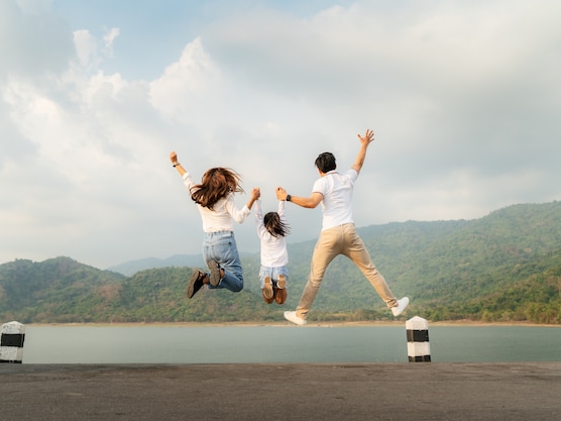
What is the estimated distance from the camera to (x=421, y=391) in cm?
584

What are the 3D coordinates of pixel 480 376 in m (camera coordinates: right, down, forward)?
(2.79, 2.31, 7.25)

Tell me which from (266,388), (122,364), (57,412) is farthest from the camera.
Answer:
(122,364)

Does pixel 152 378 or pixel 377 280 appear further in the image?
pixel 377 280

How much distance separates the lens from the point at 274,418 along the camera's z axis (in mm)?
4289

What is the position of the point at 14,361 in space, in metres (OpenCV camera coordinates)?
(-5.03, 2.87, 9.62)

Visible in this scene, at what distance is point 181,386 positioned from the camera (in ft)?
19.9

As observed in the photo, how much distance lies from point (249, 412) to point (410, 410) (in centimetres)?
146

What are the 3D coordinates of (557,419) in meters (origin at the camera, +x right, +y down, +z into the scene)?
(2.31, 1.74, 4.35)

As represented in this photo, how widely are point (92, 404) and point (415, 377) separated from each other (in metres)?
4.23

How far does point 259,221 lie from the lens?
9743 mm

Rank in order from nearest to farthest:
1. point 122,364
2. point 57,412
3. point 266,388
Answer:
point 57,412, point 266,388, point 122,364

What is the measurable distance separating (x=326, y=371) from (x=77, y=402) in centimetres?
383

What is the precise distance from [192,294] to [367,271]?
3.31 m

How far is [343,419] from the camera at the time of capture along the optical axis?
4263 mm

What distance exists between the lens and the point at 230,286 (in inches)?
341

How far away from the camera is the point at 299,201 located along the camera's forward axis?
877 centimetres

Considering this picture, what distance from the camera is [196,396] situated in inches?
210

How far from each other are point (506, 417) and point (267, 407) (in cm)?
207

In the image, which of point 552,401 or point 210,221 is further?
point 210,221

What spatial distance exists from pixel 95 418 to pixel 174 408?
0.72 m

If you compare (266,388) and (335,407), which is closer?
(335,407)

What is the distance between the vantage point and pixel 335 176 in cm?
932
